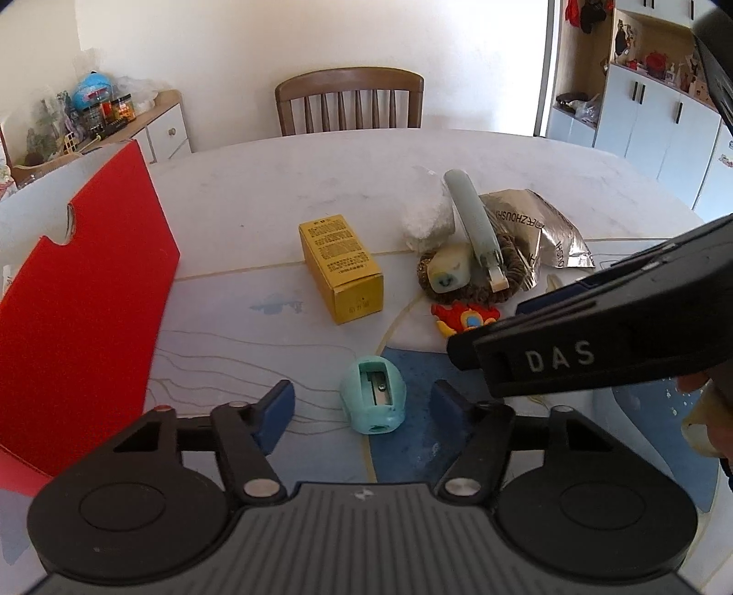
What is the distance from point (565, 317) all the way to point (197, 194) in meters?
0.377

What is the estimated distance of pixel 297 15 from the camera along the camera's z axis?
74.8cm

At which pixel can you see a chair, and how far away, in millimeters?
[349,80], 868 millimeters

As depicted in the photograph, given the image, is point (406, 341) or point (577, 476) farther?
point (406, 341)

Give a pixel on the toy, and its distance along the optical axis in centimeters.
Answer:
(463, 320), 18.4 centimeters

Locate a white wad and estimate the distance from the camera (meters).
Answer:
[429,215], 0.235 meters

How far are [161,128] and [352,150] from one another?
708 millimetres

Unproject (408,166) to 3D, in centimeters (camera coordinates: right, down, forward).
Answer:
(5.2, -15.5, 36.1)

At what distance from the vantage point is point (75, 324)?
11.4cm

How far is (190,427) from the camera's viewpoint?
82 mm

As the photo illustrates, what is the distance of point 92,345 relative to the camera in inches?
4.91

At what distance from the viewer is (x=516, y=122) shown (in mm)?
1100

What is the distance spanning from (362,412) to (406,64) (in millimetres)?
1142

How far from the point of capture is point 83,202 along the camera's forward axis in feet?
0.410

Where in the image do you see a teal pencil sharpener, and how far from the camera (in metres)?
[374,403], 0.146 metres

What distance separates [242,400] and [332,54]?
1087 millimetres

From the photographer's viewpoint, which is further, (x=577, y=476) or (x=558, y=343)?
(x=558, y=343)

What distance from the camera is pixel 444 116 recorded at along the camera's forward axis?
106.6 centimetres

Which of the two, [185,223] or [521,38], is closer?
[185,223]

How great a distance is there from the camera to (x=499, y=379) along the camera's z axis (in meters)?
0.098

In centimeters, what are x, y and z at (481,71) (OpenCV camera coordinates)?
(41.7, -82.0, 94.5)
